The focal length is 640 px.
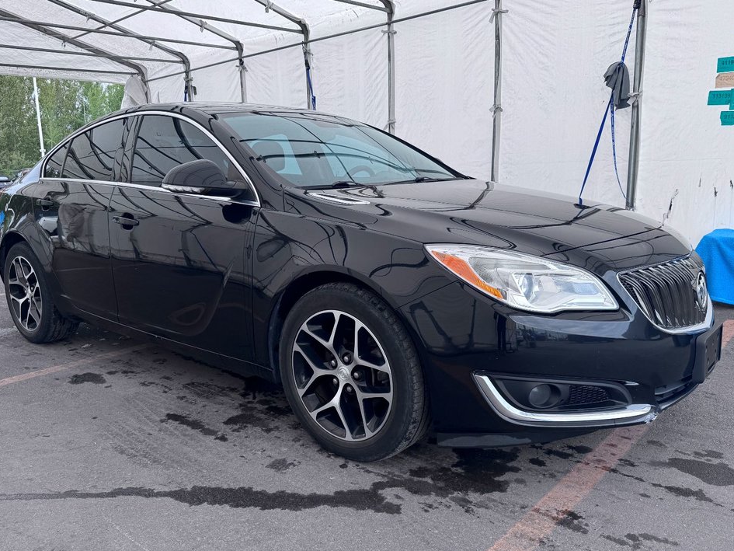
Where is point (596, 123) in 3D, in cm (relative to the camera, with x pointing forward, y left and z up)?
(659, -234, 155)

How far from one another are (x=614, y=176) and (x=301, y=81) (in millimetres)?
5268

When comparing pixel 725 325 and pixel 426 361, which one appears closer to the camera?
pixel 426 361

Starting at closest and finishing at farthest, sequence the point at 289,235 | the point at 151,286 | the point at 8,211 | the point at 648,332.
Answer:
the point at 648,332, the point at 289,235, the point at 151,286, the point at 8,211

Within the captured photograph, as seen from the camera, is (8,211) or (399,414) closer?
(399,414)

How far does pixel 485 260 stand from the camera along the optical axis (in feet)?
7.29

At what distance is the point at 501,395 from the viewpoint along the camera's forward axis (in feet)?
7.21

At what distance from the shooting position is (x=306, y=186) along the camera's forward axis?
2883mm

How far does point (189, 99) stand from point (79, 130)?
8954 millimetres

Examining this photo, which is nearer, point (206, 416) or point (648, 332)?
point (648, 332)

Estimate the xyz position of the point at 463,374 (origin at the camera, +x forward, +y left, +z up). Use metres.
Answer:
(2.21, -0.33, -0.34)

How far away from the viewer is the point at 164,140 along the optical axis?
336cm

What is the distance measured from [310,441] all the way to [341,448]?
0.26m

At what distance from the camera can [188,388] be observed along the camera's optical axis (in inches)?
137

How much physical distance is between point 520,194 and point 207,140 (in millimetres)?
1532

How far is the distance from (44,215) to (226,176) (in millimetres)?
1769

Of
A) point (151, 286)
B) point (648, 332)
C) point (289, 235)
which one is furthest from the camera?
point (151, 286)

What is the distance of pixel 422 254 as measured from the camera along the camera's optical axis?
7.49 feet

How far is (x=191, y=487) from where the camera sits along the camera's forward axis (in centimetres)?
241

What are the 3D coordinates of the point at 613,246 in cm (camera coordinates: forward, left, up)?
(240, -91, 11)

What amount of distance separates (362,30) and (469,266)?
7313 millimetres

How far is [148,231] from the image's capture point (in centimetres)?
323

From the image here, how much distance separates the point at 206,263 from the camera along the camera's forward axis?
295 cm
